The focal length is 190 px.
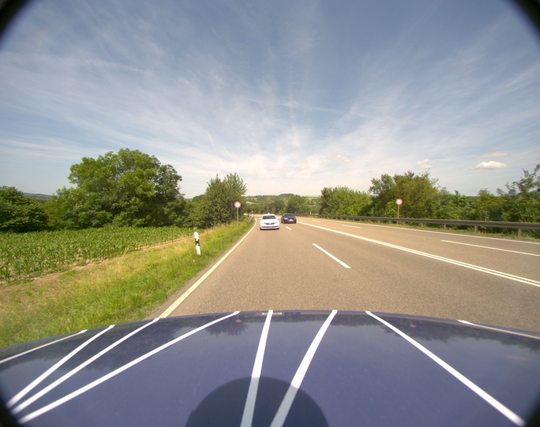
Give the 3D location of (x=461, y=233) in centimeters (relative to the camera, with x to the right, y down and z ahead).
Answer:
(1231, 113, 1225)

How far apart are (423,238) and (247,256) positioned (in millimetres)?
10601

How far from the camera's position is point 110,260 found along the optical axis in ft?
33.5

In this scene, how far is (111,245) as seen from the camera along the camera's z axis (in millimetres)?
12155

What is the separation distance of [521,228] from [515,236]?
27.3 inches

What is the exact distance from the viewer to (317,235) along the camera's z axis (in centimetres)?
1345

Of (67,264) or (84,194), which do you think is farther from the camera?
(84,194)

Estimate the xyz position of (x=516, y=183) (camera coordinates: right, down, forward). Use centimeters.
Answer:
(1518, -197, 1170)

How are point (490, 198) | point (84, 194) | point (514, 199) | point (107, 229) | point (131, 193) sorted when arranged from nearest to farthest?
point (514, 199) → point (490, 198) → point (107, 229) → point (84, 194) → point (131, 193)

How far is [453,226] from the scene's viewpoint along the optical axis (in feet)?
49.2

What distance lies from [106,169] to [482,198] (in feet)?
127

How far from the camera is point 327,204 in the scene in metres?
45.5

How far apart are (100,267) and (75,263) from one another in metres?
1.69

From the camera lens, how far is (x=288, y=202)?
7782 cm

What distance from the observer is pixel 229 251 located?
850 cm

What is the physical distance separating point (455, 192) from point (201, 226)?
32648 mm

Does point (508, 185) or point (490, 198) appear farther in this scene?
point (490, 198)

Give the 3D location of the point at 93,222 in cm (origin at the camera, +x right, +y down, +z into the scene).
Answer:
(-2107, 77, 2255)

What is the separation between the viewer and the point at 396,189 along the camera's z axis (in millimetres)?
22306

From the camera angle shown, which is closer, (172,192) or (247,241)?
(247,241)

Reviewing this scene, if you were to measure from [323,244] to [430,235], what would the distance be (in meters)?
8.11

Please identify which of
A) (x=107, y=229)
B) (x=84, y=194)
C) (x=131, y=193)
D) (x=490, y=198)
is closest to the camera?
(x=490, y=198)

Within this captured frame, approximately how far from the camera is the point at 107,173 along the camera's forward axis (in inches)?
938
